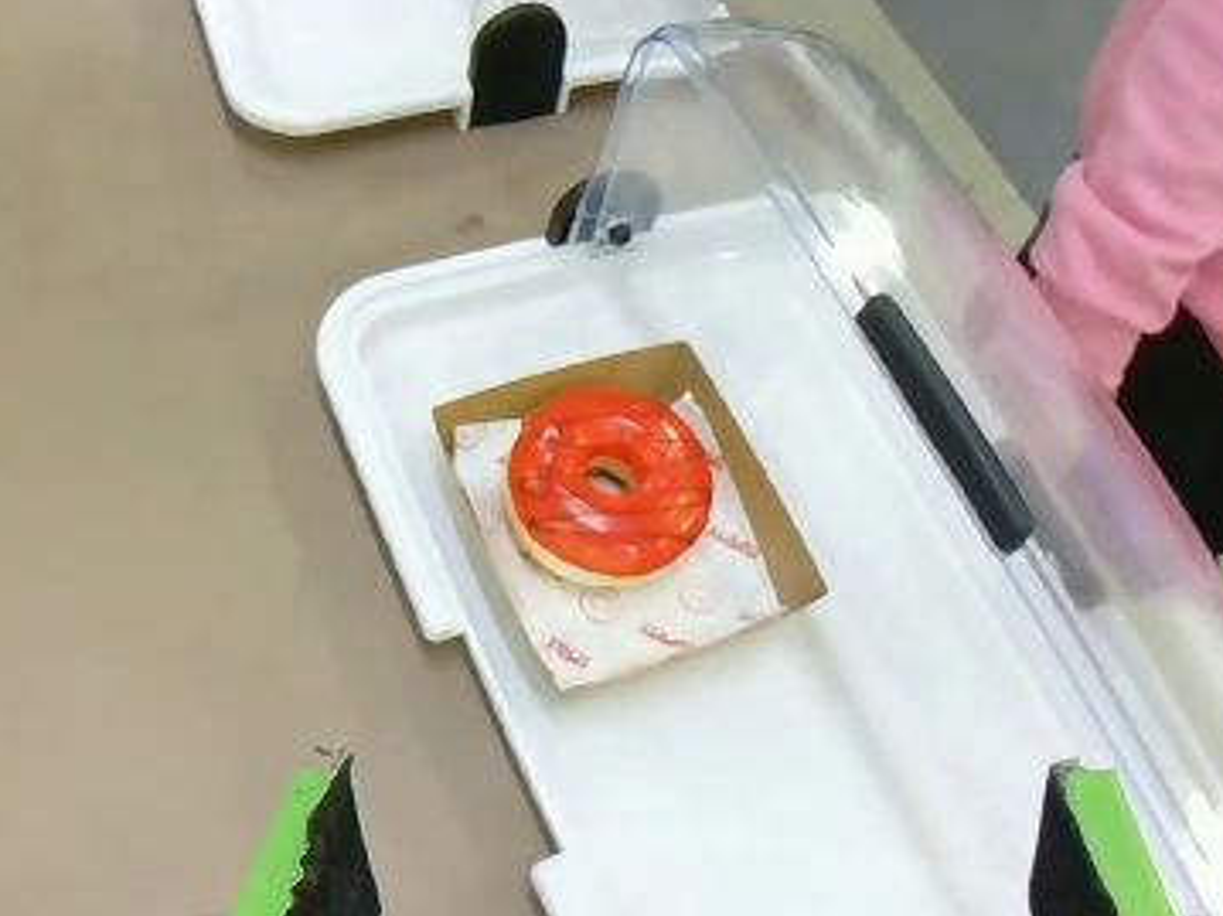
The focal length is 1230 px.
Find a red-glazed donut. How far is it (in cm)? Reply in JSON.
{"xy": [611, 478], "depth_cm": 53.3}
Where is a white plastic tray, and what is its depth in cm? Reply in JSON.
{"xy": [792, 818], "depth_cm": 49.5}
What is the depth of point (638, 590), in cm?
52.8
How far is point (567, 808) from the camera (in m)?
0.46
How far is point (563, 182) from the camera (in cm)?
65.9
